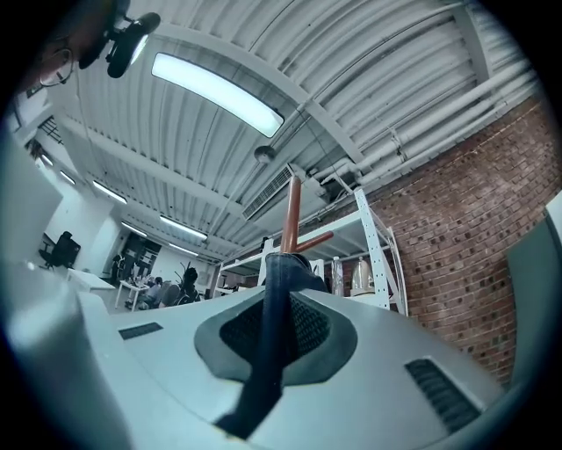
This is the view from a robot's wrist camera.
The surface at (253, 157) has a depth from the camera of 152 centimetres.
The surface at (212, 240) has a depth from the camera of 369 centimetres.
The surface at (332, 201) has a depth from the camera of 163 centimetres.
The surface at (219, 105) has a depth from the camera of 73 centimetres.
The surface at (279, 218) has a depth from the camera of 199 centimetres.
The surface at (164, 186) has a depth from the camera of 207 centimetres.
